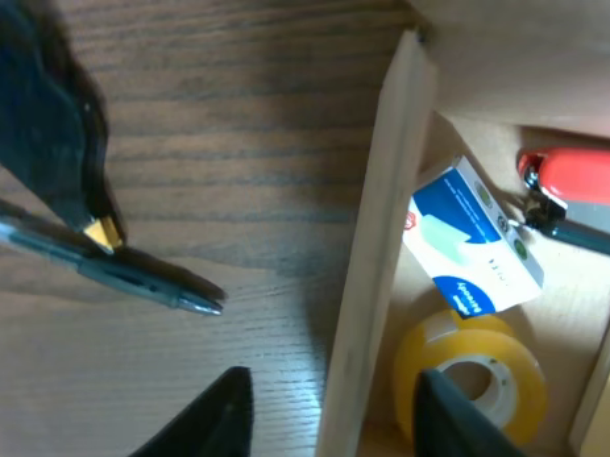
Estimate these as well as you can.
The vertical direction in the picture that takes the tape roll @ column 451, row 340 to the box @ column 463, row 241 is up.
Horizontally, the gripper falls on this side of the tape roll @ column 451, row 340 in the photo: left
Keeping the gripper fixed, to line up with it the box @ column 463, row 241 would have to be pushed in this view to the left.
